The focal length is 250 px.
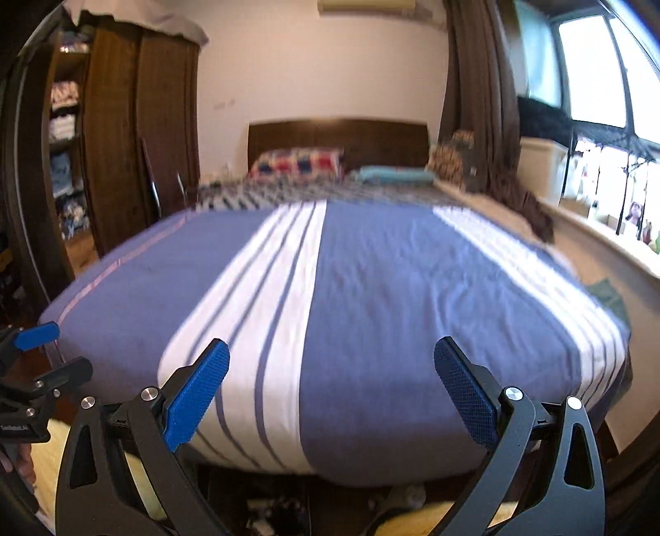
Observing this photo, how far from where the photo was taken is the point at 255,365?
0.285 m

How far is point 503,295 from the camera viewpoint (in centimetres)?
40.8

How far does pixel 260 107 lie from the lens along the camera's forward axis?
1775mm

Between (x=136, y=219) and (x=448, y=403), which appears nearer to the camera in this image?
(x=448, y=403)

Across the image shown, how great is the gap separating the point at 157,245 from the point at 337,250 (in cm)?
57.7

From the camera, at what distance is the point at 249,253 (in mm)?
600

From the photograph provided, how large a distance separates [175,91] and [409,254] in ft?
7.421

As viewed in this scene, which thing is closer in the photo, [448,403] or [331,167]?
[448,403]

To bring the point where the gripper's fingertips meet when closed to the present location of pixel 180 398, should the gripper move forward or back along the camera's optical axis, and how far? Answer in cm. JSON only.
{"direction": "back", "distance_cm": 6.3}

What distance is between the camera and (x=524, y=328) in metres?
0.316

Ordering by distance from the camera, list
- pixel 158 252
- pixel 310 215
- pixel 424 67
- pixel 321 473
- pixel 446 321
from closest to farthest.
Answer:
pixel 321 473 → pixel 446 321 → pixel 158 252 → pixel 310 215 → pixel 424 67

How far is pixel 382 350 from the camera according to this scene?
0.301 meters

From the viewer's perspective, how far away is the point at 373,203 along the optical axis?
3.332ft

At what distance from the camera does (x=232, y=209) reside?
3.565ft

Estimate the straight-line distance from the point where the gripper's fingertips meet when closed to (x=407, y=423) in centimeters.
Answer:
19.3

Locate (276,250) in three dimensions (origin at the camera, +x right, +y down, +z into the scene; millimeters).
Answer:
(-128, -50, 606)

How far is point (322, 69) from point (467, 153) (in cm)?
132.9

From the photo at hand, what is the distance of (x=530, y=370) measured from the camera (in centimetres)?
25.0

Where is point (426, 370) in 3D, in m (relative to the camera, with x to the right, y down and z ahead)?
(0.117, 0.118, 0.273)

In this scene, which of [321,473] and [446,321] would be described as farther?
[446,321]

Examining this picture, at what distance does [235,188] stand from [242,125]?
2.545 feet

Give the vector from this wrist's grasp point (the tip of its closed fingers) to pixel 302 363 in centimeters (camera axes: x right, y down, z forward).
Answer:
(-3.3, 7.3, 15.9)

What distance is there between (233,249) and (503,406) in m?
0.650

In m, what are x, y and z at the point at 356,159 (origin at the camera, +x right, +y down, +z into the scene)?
(0.215, -0.888, 1.866)

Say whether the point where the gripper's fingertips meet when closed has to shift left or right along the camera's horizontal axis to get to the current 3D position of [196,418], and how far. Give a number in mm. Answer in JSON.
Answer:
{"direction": "left", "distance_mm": 50}

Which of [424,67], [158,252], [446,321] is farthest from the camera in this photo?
[424,67]

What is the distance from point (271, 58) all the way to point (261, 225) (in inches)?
73.01
